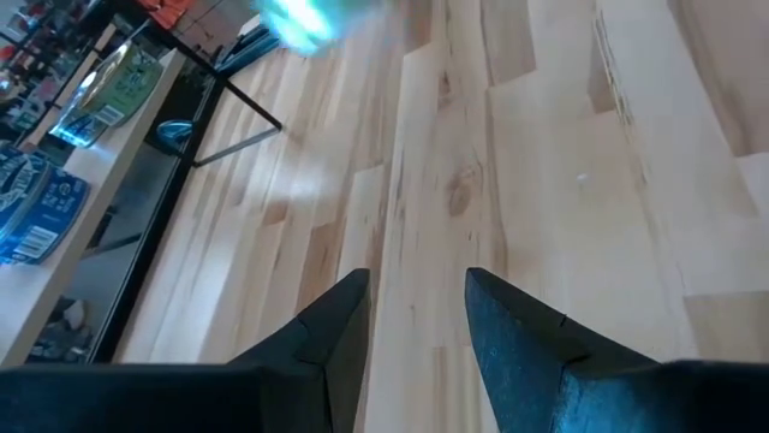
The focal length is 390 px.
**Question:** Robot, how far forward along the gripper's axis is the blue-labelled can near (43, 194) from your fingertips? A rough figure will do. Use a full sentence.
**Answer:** Projected onto the approach axis, the distance from the fingertips to the blue-labelled can near (43, 194) comes to 20 centimeters.

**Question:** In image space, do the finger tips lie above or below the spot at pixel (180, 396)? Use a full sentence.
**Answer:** The finger tips appear above the spot at pixel (180, 396) in the 2D image.

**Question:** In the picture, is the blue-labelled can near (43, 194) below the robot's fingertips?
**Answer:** No.

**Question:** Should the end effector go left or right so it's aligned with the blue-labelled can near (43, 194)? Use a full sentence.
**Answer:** Aligning the TCP with the blue-labelled can near (43, 194) requires a shift to the left.

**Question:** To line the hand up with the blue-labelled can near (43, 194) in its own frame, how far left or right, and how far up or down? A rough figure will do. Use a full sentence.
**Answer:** The alignment correction needed for the blue-labelled can near (43, 194) in the gripper frame is 29 centimeters to the left and 3 centimeters down.

